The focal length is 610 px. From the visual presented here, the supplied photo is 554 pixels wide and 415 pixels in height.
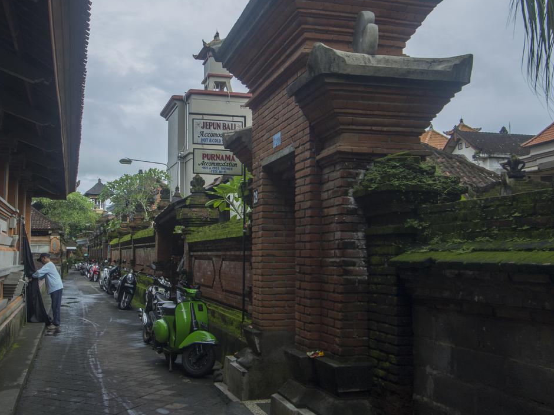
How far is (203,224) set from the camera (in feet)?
41.2

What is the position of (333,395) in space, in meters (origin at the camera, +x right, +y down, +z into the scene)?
(0.46, 1.53, 5.02)

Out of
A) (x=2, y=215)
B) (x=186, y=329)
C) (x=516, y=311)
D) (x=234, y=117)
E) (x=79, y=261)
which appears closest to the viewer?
(x=516, y=311)

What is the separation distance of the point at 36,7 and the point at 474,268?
188 inches

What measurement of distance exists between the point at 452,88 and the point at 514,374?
248cm

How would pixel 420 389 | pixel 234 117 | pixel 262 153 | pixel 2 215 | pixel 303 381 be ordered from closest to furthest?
pixel 420 389 → pixel 303 381 → pixel 262 153 → pixel 2 215 → pixel 234 117

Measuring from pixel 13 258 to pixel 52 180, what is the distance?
513 centimetres

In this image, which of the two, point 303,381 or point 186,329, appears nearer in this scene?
point 303,381

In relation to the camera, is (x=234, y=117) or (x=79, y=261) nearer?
(x=234, y=117)

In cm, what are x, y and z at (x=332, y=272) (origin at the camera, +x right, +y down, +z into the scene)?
(48, 56, 532)

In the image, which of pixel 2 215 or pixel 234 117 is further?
pixel 234 117

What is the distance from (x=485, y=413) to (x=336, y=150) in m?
2.34

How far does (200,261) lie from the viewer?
38.5ft

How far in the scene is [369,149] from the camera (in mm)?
5244

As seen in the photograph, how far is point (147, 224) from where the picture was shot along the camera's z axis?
25.0m

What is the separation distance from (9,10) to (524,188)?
10196mm

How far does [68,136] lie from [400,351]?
815 cm

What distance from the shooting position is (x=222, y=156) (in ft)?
36.1

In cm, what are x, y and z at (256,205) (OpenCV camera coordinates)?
(-25, -3, 712)

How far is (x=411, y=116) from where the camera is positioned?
5.32 meters

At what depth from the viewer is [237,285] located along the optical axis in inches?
357

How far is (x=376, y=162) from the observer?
524 centimetres

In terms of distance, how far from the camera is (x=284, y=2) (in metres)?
5.67
